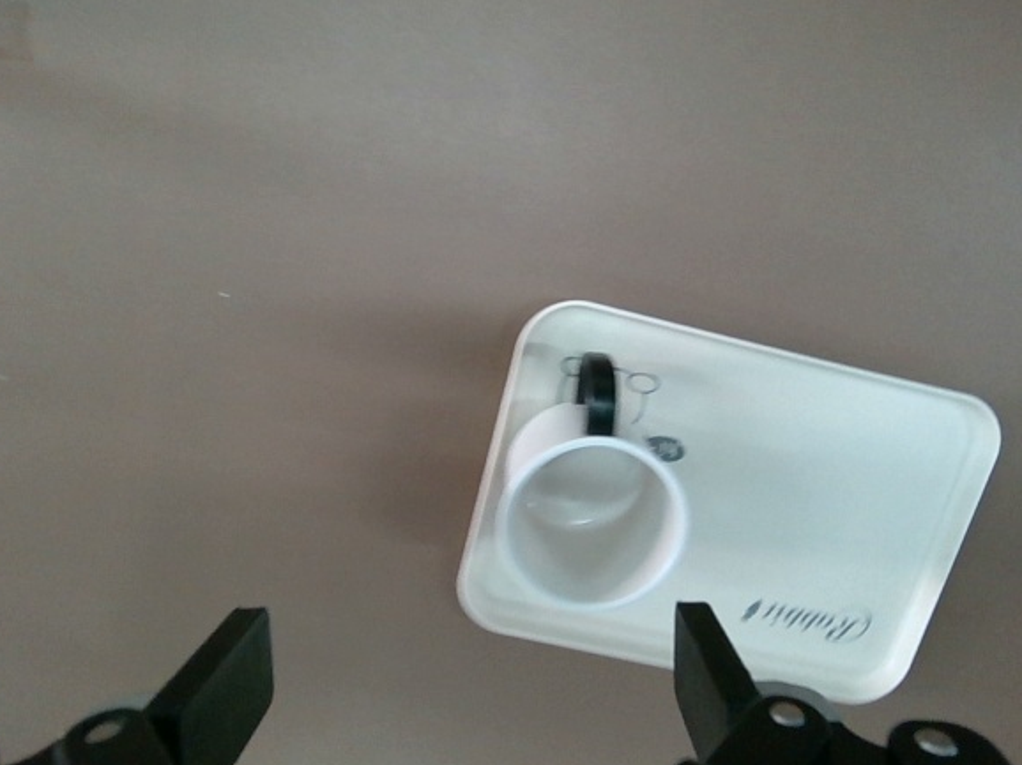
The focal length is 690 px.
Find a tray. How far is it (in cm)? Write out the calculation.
Pixel: (870, 462)
Edge pixels: (489, 454), (949, 567)
Span in the image = sqrt((949 - 489)^2 + (567 - 454)^2) = 474 px
Real span: about 31.3 cm
Depth = focal length * real span / span in the image = 690 * 31.3 / 474 = 45.6 cm
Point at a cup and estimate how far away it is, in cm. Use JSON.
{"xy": [593, 522], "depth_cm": 42.3}
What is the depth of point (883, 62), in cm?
38.0
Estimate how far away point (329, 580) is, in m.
0.437
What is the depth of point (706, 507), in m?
0.433
